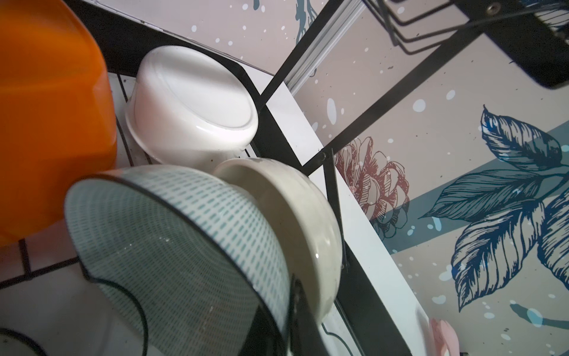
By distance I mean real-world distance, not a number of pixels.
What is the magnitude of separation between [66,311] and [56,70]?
0.116 meters

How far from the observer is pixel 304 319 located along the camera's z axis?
68 mm

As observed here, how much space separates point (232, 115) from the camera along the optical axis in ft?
0.572

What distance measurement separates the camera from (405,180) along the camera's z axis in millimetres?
448

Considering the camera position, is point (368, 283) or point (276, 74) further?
point (276, 74)

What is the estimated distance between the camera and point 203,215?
6.2 centimetres

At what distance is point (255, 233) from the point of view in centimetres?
7.2

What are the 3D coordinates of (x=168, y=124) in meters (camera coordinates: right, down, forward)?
(-0.080, -0.033, 0.139)

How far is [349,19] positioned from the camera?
48.0cm

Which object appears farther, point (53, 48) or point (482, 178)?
point (482, 178)

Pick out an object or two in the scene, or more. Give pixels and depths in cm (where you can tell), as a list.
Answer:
- white bowl (190,101): 15.0 cm
- patterned bowl (172,246)
- cream bowl (304,222)

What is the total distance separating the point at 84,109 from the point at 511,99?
538 millimetres

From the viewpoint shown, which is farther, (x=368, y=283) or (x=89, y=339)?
(x=368, y=283)

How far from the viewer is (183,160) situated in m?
0.158

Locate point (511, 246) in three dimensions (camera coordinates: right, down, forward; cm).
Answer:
(40.7, 11.9, 35.6)

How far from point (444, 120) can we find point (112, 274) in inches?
20.50

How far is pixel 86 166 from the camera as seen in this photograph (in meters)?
0.104

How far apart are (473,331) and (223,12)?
76.3 cm
